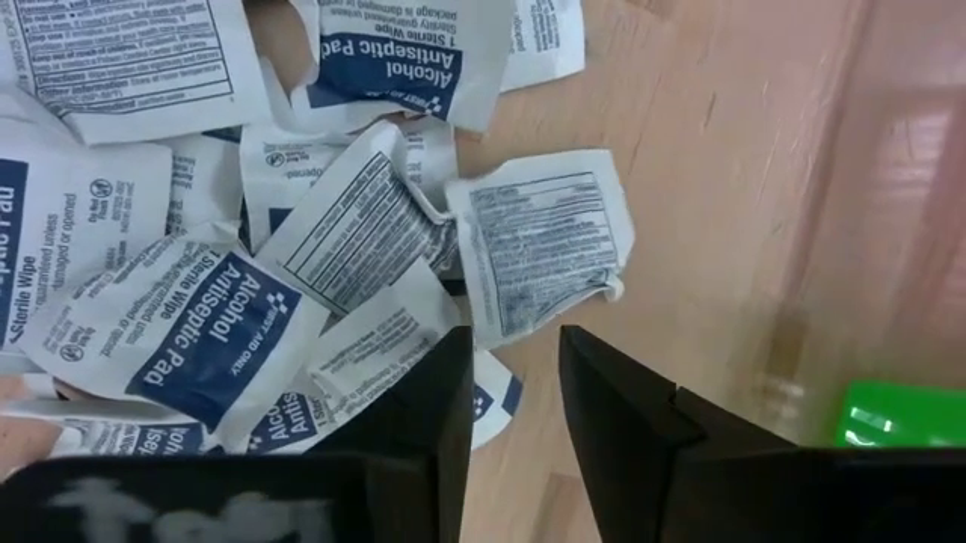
(1) Suppose the white printed packet located at (541, 213) stays put and the alcohol-pad packet located at (364, 225) gets nudged toward it. Seen from the camera, does the alcohol-pad packet located at (364, 225) slide left or right?
Solution: Right
(2) To line the white printed packet located at (541, 213) up vertically with the alcohol-pad packet located at (364, 225) in the picture, must the white printed packet located at (541, 213) slide to the left?
Solution: Yes
